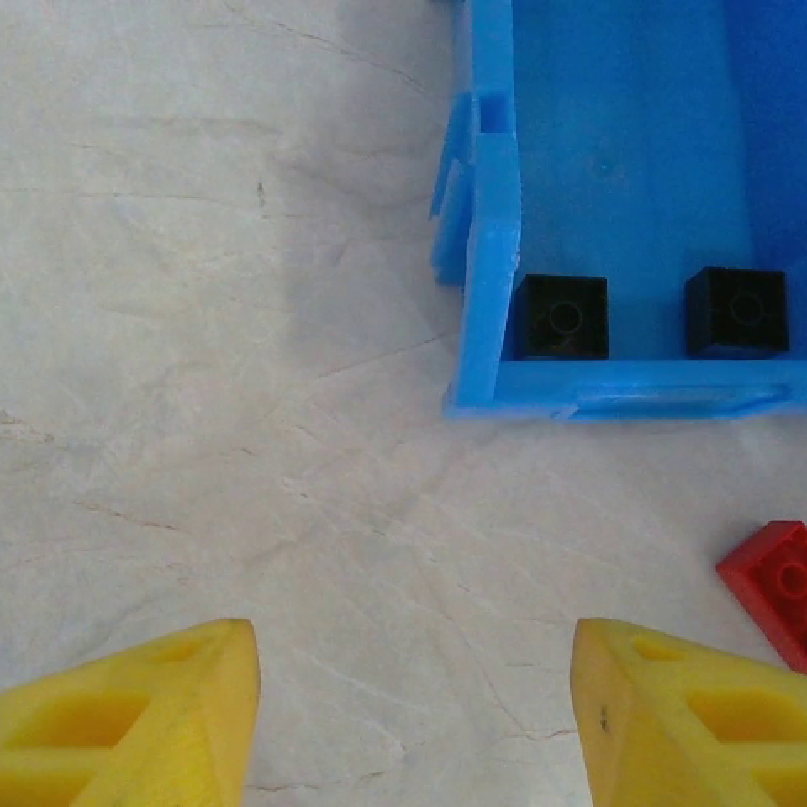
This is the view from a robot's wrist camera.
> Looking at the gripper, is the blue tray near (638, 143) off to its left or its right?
It's right for the blue tray near (638, 143).
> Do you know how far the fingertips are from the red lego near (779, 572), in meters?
0.203 meters from the fingertips.
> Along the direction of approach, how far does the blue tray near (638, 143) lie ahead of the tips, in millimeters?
240 millimeters.
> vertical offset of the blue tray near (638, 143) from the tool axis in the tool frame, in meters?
You'd move 0.049 meters up.
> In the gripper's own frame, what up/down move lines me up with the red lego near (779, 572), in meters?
Go 0.089 meters down.
